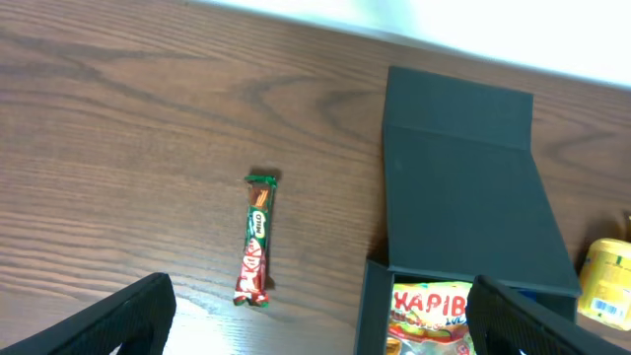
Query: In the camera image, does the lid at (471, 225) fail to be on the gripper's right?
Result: no
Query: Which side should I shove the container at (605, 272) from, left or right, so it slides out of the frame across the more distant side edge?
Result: right
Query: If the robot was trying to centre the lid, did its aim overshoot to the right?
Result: no
